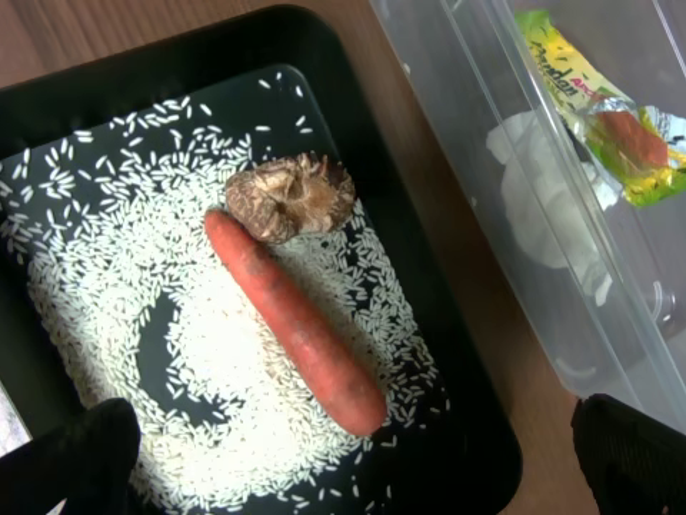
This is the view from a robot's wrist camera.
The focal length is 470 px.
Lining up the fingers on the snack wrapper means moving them 14.3 centimetres to the right and 2.4 centimetres up.
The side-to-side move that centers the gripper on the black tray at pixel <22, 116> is 14.2 centimetres to the left.
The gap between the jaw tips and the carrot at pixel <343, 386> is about 13.1 centimetres.
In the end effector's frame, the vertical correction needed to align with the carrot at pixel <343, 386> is 8.1 centimetres down.
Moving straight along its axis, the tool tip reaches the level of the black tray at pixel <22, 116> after 13.0 centimetres.
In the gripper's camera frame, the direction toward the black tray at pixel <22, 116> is up.
